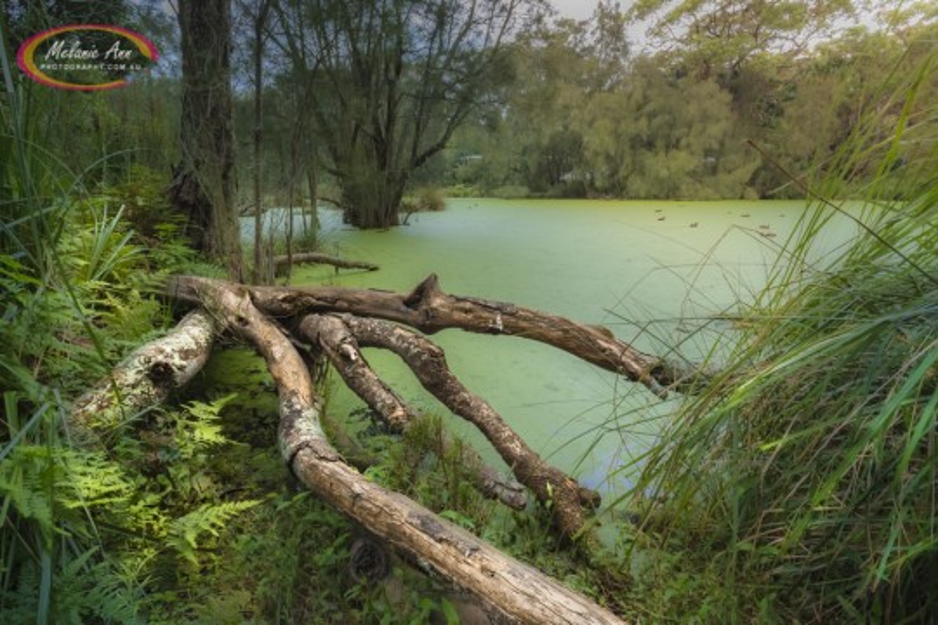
From the lens, the fallen tree log at <464, 318> is about 9.5 feet away.
The direct distance between the fallen tree log at <464, 318> and the spot at <459, 315> works out to 0.1 feet.
Of the spot at <146, 216> and the spot at <527, 535>, the camera is farther from the spot at <146, 216>.
The camera sees the spot at <459, 315> at a depth of 9.5 feet.
The depth of the spot at <410, 309> is 9.7 feet.
The 3D distance between the spot at <527, 535> and the spot at <146, 216> comes to 10.2 feet.
